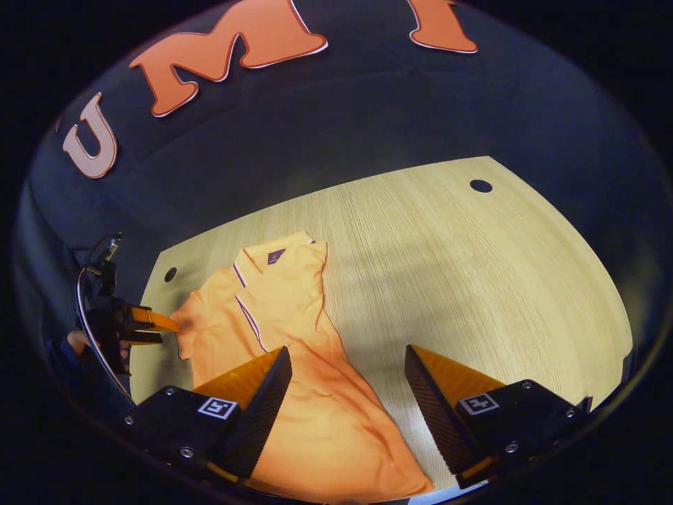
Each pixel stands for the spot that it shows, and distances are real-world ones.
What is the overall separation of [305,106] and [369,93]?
12.5cm

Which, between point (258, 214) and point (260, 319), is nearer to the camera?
point (260, 319)

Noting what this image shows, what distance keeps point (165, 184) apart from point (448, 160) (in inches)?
28.46

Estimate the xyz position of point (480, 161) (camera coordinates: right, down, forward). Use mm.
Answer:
(384, -281, 466)

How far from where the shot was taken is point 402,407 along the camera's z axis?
0.631 ft

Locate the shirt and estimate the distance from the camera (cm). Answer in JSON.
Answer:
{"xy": [312, 393], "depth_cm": 22.2}

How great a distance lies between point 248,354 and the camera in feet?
0.94

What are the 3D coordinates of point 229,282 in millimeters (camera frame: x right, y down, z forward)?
(-211, 65, 405)

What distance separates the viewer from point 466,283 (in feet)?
0.91

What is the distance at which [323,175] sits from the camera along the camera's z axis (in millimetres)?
498

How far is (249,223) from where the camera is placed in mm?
529

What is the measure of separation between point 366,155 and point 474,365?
0.49m

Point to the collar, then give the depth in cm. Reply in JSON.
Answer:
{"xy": [276, 255], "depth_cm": 42.2}

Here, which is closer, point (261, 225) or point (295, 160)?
point (295, 160)

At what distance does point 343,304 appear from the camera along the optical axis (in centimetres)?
31.1

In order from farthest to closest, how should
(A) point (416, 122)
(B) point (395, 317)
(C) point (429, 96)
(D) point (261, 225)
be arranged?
(D) point (261, 225), (A) point (416, 122), (C) point (429, 96), (B) point (395, 317)

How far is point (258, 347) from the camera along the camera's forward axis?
0.967ft

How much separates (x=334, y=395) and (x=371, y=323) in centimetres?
11.7

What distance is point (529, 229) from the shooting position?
0.29 metres
